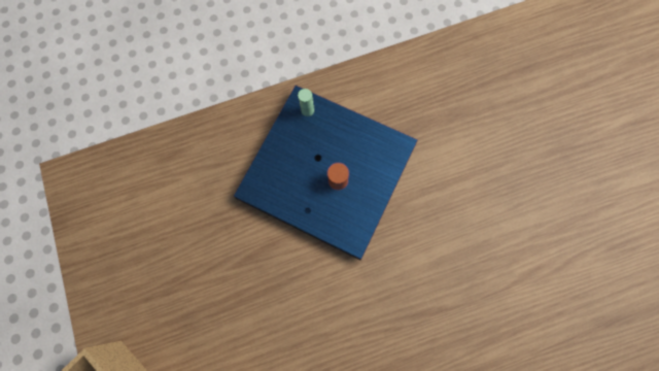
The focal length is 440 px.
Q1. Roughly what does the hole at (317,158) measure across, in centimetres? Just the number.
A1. 0.6

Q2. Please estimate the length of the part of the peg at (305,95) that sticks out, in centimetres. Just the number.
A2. 2.6

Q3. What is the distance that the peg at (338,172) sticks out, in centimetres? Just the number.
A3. 2.0

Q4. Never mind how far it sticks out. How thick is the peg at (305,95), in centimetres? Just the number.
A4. 0.9

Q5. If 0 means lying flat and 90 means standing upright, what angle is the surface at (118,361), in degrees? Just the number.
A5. 90

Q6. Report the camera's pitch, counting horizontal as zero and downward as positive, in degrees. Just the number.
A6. 76

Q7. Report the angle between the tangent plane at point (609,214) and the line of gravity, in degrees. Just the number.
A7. 90

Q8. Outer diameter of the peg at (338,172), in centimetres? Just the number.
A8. 1.4

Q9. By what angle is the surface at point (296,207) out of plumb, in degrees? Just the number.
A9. 90

